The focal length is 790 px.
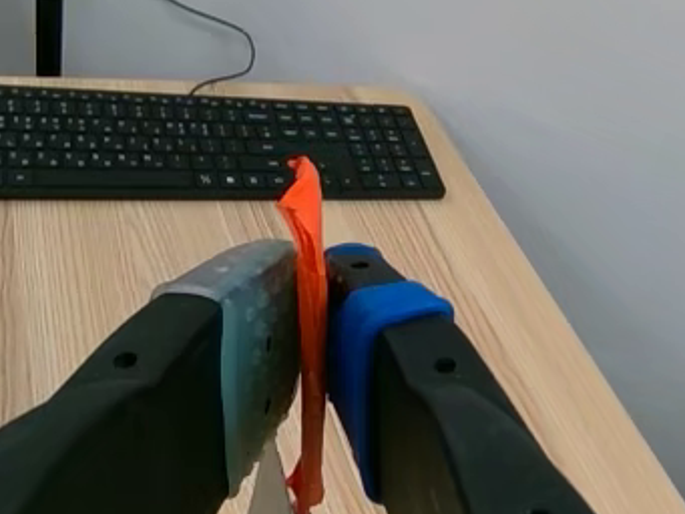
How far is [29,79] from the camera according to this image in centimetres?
63.6

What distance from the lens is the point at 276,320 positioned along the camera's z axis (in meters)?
0.117

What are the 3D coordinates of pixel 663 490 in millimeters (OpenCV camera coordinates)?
(218, 159, 520)

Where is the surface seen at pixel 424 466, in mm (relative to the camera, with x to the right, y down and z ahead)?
(9, 22, 82)

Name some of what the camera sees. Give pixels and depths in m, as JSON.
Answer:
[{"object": "strip", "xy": [312, 320], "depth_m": 0.120}, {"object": "keyboard", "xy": [163, 139], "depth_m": 0.617}]

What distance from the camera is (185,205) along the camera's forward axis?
595 millimetres

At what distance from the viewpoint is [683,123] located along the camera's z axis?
27.42 inches

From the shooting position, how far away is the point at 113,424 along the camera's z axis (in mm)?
77

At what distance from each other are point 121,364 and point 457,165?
0.656 meters

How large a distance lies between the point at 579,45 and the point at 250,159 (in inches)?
12.40

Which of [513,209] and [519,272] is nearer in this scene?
[519,272]

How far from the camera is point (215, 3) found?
0.816m

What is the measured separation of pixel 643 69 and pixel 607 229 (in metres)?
0.174

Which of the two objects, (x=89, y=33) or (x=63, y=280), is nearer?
(x=63, y=280)

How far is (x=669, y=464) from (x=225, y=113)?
674 millimetres

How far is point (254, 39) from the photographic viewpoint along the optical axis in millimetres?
823

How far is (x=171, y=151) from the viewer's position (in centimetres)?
61.2

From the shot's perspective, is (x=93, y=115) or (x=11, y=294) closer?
(x=11, y=294)
